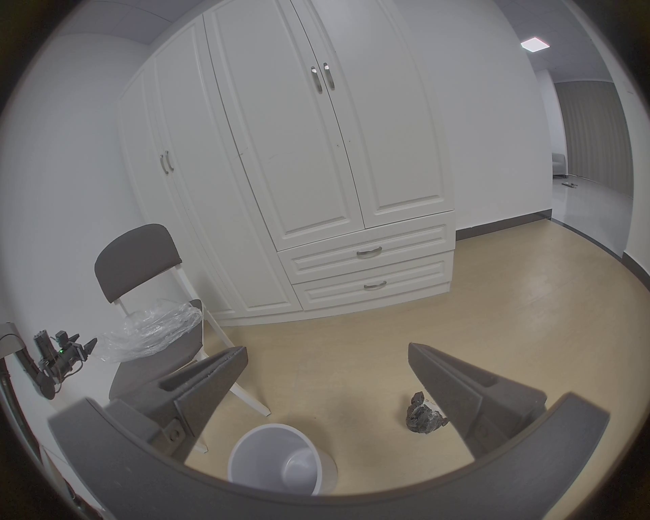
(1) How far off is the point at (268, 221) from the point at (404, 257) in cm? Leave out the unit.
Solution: 61.0
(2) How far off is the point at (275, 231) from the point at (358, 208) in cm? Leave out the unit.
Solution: 35.8
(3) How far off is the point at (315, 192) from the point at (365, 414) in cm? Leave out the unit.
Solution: 81.6
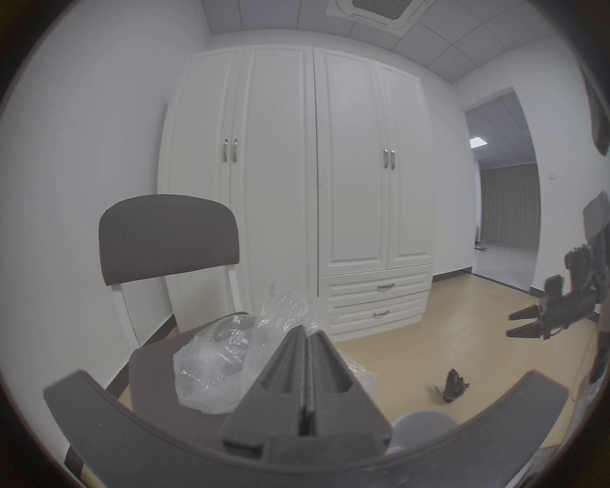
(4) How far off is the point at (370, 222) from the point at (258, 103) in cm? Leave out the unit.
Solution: 81.9
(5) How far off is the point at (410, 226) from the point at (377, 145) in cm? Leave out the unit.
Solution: 48.2
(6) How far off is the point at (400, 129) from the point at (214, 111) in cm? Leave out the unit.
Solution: 99.9
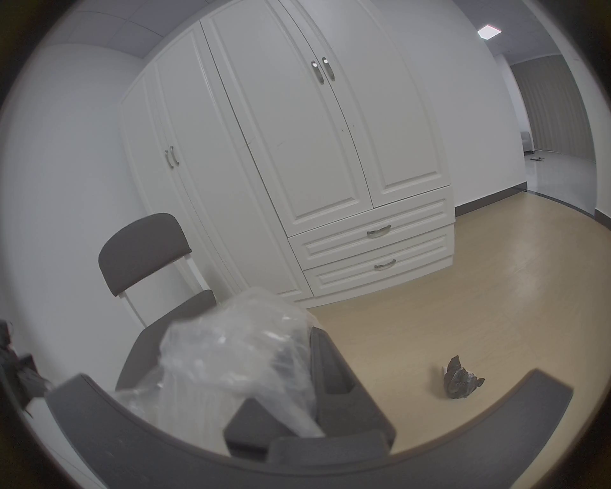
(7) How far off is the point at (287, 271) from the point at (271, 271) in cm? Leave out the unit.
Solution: 8.4
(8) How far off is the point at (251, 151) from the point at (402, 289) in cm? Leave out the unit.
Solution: 96.7
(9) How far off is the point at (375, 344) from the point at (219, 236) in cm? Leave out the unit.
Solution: 87.1
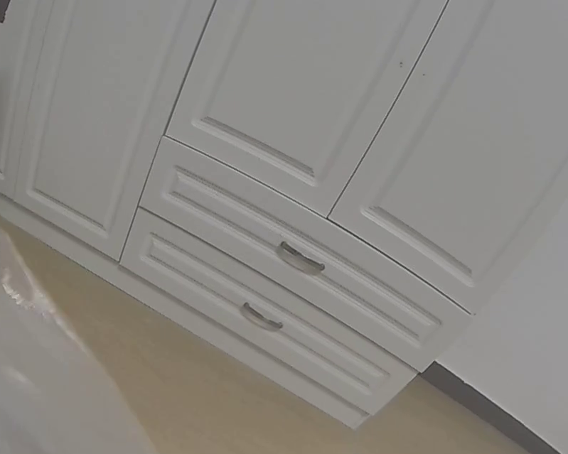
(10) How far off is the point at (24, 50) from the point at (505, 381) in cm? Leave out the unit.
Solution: 201.2
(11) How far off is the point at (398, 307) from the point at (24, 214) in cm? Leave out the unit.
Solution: 104.2
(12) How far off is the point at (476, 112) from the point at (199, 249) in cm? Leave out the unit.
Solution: 65.4
